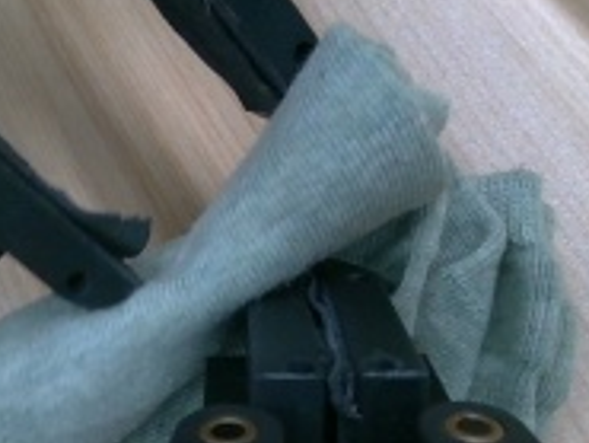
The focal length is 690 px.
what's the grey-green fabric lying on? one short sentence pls The fabric is lying on a light wood-grain surface.
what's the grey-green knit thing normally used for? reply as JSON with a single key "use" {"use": "worn on the foot"}
Checking: how far is the sock at <297, 199> from the surface at <584, 313>? Roughly 68 mm.
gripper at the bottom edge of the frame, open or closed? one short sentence The gripper at the bottom edge is closed.
